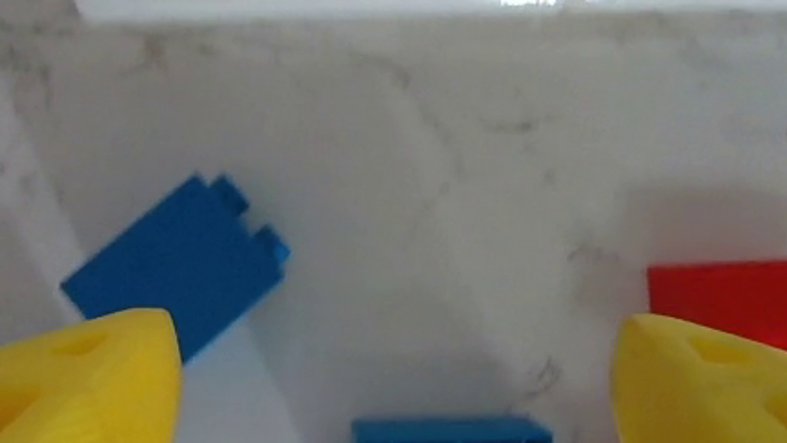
**Question:** quick one: gripper goes right, does it move away from the blue lego located at <186, 261>? Yes or no?
**Answer:** yes

**Question:** If the gripper moves 2.9 centimetres forward, will its fingertips undershoot the blue lego located at <186, 261>? Yes or no?
**Answer:** yes

